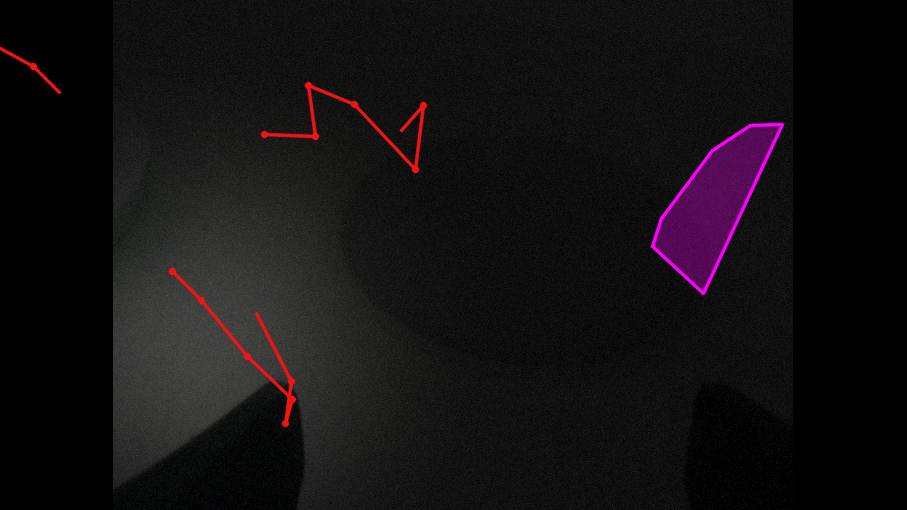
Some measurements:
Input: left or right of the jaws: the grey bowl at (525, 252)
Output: right
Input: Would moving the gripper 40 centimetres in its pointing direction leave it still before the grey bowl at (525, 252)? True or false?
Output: false
